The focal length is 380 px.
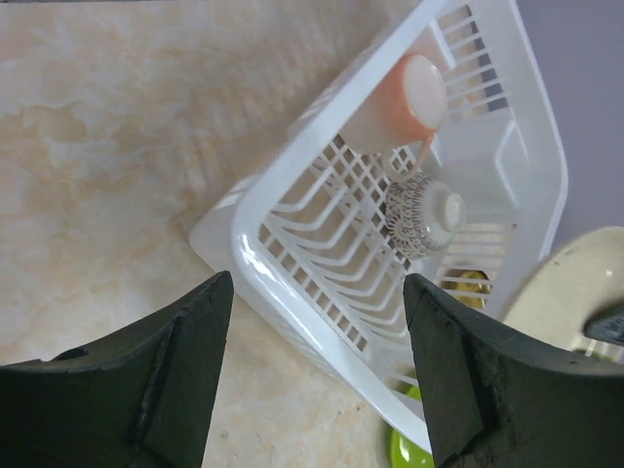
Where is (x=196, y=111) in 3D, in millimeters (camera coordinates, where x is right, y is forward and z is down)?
(-103, 323, -105)

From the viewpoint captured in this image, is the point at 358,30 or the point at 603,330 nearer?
the point at 603,330

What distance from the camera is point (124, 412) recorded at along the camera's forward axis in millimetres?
68

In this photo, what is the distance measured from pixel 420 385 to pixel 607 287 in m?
0.188

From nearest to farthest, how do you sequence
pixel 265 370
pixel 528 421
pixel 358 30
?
pixel 528 421, pixel 265 370, pixel 358 30

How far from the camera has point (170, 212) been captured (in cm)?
30.8

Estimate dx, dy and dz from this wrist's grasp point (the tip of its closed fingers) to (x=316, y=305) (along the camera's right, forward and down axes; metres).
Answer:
(-0.002, 0.240, 0.053)

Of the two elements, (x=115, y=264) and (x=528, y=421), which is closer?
(x=528, y=421)

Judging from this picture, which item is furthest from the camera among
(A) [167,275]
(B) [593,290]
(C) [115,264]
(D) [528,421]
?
(A) [167,275]

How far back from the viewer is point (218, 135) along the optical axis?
33.6 centimetres

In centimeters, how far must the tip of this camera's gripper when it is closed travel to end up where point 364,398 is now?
12.9

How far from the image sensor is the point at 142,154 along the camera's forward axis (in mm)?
295

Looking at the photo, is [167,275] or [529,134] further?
[529,134]

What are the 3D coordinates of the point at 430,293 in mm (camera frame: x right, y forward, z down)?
(36, 120, 19)

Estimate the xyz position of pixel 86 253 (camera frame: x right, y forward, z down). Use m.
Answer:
(-0.165, 0.270, 0.013)

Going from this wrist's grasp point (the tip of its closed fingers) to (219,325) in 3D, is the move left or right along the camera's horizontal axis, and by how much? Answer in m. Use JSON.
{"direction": "left", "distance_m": 0.034}

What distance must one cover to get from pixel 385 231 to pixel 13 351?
0.362 meters

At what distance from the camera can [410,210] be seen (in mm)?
440

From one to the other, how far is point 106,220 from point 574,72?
705 mm

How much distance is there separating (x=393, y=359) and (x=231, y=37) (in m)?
0.373

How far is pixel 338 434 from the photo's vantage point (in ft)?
1.381

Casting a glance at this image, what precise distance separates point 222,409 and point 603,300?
305 mm

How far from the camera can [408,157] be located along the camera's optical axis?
0.492 m

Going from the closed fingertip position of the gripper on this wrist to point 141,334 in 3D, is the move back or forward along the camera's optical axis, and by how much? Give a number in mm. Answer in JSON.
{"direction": "back", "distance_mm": 61}

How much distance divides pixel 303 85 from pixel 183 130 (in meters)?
0.144

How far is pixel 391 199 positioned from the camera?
454 millimetres

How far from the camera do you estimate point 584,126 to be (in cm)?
62.6
